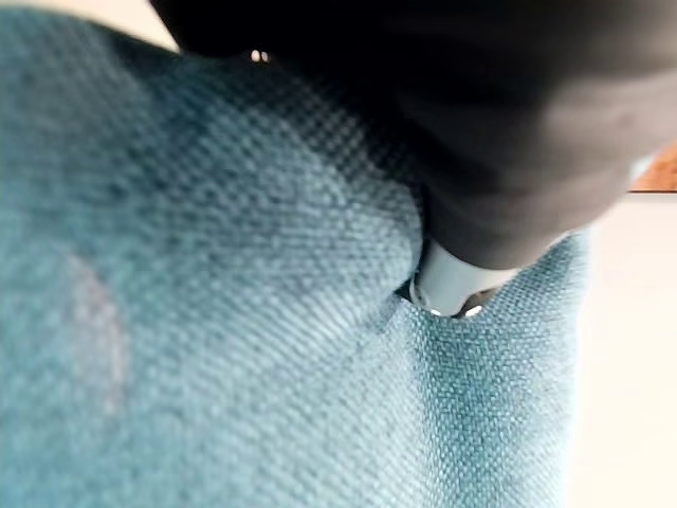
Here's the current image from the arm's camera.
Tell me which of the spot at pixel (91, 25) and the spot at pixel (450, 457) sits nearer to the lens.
spot at pixel (91, 25)
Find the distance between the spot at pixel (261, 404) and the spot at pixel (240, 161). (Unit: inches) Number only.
2.0
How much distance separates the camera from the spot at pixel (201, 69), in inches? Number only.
2.5
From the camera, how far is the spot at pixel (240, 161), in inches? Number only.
2.6
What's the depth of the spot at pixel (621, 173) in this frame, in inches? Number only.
2.3
